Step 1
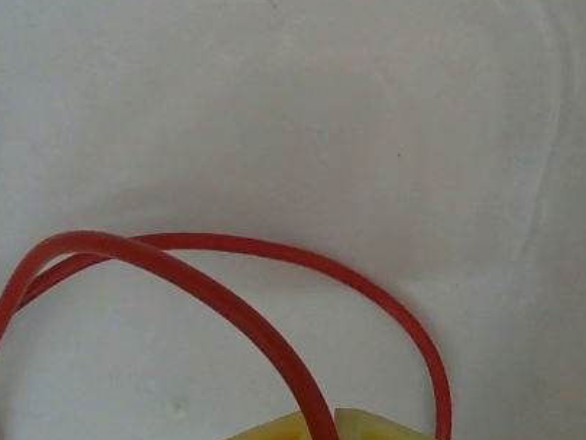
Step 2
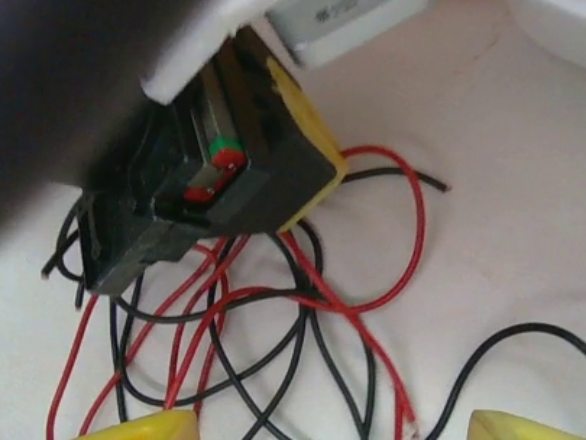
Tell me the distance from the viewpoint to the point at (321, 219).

The point at (321, 219) sits about 251 mm away.

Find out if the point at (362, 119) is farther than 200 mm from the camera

yes

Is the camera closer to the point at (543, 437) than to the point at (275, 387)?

yes

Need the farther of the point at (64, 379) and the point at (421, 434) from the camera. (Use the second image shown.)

The point at (64, 379) is deeper.

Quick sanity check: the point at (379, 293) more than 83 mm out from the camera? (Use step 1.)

yes

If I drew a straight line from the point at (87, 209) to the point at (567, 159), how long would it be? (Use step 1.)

Estimated: 94 mm.

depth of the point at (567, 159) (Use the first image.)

I'd estimate 107 mm.

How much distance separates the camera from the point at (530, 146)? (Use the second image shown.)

Estimated at 218 mm.

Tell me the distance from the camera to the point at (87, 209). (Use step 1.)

Close to 113 mm.

